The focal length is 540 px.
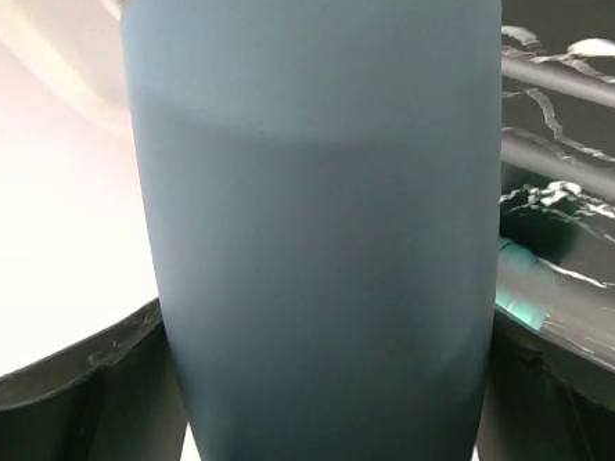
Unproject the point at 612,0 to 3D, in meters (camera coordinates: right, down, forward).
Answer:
(0.105, -0.079, 0.177)

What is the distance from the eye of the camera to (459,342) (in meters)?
0.09

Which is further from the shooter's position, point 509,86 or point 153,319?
point 509,86

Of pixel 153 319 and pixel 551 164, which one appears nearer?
pixel 153 319

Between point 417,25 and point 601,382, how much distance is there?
0.191 feet

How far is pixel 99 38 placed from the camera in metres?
0.41

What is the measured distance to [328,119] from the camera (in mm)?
73

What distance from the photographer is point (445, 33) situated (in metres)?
0.07

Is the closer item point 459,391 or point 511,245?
point 459,391

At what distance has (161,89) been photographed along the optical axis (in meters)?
0.08

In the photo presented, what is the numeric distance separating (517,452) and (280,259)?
51 millimetres

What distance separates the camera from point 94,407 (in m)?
0.07

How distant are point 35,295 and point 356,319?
427 millimetres

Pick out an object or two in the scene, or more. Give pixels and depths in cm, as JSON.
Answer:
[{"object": "light blue cup", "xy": [315, 245], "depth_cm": 7.9}]

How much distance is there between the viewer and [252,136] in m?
0.07

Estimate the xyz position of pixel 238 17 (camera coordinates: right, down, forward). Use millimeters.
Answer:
(-9, -28, 71)

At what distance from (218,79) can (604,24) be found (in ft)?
0.57

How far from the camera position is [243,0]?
0.07 metres
